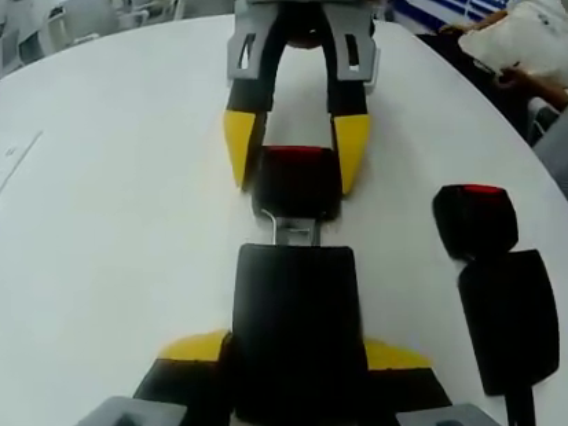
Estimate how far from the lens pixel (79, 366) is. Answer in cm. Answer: 10.8
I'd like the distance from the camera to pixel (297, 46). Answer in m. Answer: 0.210
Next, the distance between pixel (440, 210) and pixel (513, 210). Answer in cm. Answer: 5.1
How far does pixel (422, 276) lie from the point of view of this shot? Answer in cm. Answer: 14.8
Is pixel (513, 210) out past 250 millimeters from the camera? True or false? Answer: False.
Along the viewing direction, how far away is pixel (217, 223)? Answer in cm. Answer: 17.1
